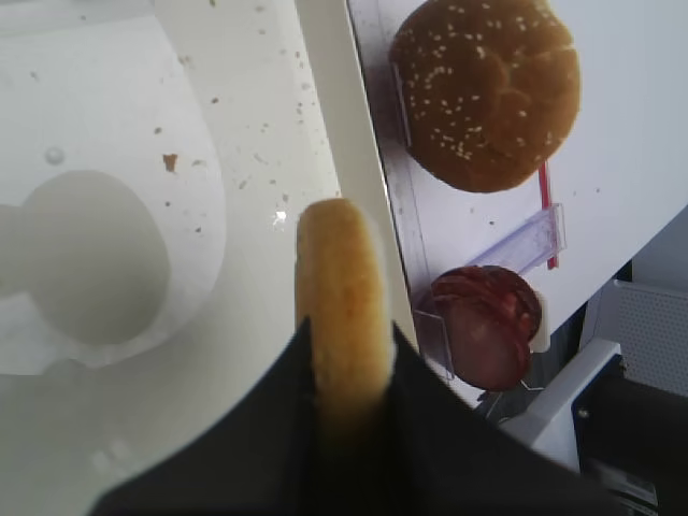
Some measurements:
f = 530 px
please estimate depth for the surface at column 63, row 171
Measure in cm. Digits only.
18

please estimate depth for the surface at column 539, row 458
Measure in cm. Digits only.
6

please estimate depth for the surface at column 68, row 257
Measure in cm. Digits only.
18

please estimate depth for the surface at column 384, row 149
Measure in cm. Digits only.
24

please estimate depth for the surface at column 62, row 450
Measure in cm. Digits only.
19

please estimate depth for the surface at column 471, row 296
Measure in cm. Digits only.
27

